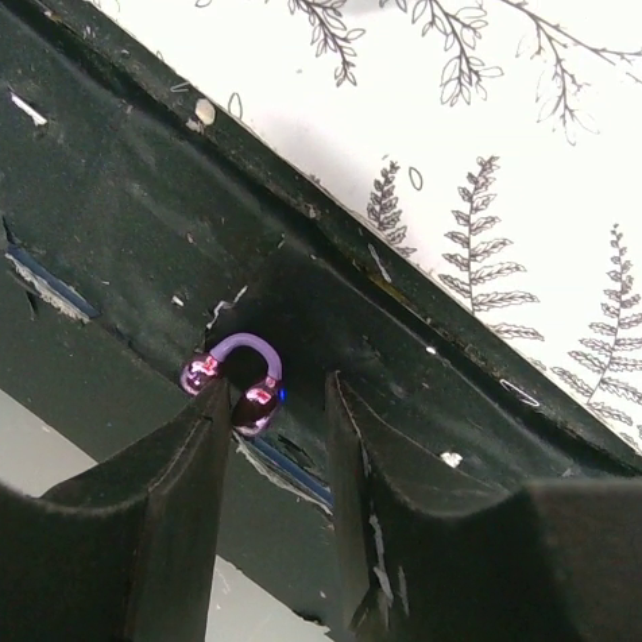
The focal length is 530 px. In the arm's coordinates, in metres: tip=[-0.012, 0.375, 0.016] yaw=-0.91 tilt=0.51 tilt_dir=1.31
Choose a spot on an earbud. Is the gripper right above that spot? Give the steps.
Earbud: at (252, 412)
Spot straight below the gripper: (277, 392)
Error right in the picture ≈ -0.005 m
Error up in the picture ≈ -0.005 m
Picture right, in the arm's axes = (cos(yaw), sin(yaw)) = (cos(-0.91), sin(-0.91)) = (0.614, -0.790)
Picture up, in the arm's axes = (-sin(yaw), cos(yaw)) = (0.790, 0.614)
Move = error right * picture right + error up * picture up = -0.005 * (0.614, -0.790) + (-0.005) * (0.790, 0.614) = (-0.007, 0.001) m
Goal = tip + move = (-0.012, 0.375) + (-0.007, 0.001) = (-0.019, 0.376) m
Distance to move = sqrt((-0.007)^2 + 0.001^2) = 0.007 m
Lined up (within 0.02 m)? 0.007 < 0.02, so yes
